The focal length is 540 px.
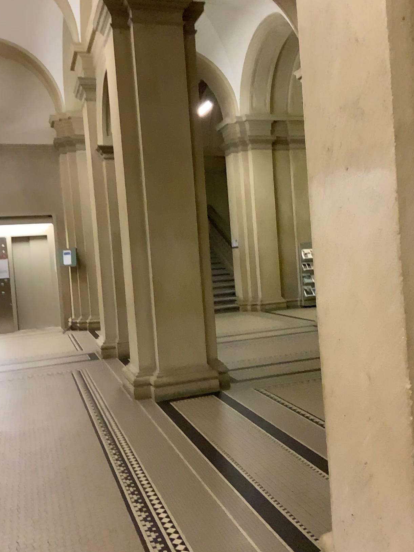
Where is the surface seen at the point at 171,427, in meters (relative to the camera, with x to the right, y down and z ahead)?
(-0.30, 1.29, 4.65)

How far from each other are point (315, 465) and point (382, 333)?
2233mm

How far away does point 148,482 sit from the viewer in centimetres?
355

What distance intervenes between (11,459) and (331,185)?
3.37 meters

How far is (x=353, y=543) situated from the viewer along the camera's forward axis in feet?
6.48

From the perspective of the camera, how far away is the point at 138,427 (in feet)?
15.4

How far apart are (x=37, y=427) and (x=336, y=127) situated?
13.2 feet

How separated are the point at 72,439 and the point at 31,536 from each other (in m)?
1.50

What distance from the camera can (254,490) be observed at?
332 centimetres

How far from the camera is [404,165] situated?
1.60 m

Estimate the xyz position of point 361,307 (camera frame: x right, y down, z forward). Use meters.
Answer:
(0.52, 0.11, 1.81)

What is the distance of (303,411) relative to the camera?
473cm

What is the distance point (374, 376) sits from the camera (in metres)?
1.77

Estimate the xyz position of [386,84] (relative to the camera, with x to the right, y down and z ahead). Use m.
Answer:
(0.54, -0.57, 1.58)

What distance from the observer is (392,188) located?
161cm

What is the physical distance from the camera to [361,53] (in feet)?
5.51
